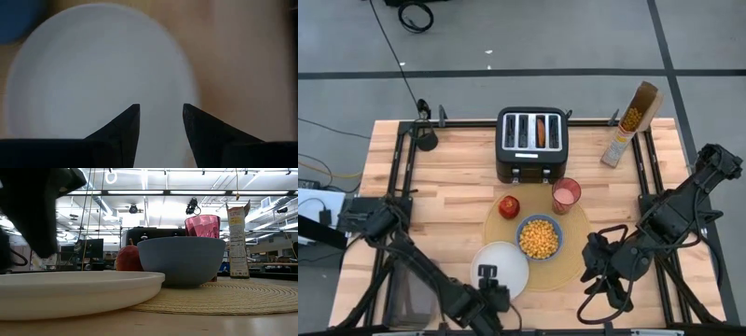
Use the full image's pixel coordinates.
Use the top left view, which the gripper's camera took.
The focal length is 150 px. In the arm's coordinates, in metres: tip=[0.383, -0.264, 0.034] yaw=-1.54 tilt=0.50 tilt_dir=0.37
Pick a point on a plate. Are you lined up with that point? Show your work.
Plate: at (93, 69)
Where the gripper would land: (167, 109)
Error right in the picture ≈ -0.078 m
Error up in the picture ≈ 0.041 m
Picture right, in the arm's axes = (cos(yaw), sin(yaw)) = (cos(-1.54), sin(-1.54)) = (0.031, -1.000)
Picture up, in the arm's axes = (-sin(yaw), cos(yaw)) = (1.000, 0.031)
Move = error right × picture right + error up × picture up = -0.078 × (0.031, -1.000) + 0.041 × (1.000, 0.031) = (0.039, 0.079) m
Goal = tip + move = (0.383, -0.264) + (0.039, 0.079) = (0.422, -0.185) m
Length of the move = √(0.039² + 0.079²) = 0.088 m
Lined up (within 0.02 m)? 0.088 ≥ 0.02, so no
